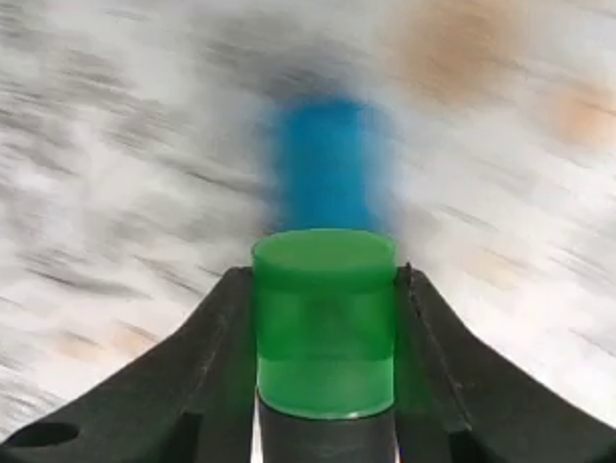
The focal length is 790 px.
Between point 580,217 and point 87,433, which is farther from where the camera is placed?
point 580,217

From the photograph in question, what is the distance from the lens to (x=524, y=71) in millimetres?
191

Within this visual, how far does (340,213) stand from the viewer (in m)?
0.189

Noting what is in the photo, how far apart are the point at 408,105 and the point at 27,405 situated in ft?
0.478

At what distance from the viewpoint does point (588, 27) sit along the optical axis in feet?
0.608

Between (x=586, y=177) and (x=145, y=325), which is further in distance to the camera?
(x=145, y=325)

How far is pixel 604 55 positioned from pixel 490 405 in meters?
0.135

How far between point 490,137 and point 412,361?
0.108 m

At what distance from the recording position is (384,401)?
0.459 ft

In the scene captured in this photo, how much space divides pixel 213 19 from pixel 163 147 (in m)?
0.036

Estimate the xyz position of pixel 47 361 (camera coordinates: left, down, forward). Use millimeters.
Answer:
(76, 38, 234)

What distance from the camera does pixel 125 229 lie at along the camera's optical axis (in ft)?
0.691

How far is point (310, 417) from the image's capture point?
0.450 feet

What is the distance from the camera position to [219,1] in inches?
7.05

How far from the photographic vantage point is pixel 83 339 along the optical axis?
23.0 centimetres

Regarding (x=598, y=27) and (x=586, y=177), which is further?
(x=586, y=177)

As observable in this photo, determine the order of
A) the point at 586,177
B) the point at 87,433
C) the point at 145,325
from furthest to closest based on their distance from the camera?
1. the point at 145,325
2. the point at 586,177
3. the point at 87,433

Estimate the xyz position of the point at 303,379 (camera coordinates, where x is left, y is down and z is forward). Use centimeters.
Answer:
(0.1, 2.5, 13.6)

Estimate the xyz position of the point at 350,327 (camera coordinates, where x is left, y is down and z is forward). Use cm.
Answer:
(-0.7, 1.6, 13.5)

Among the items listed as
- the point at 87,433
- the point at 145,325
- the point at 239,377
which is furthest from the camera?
the point at 145,325

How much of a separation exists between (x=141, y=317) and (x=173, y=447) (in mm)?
161

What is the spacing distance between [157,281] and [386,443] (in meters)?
0.098

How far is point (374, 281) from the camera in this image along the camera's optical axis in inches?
5.30
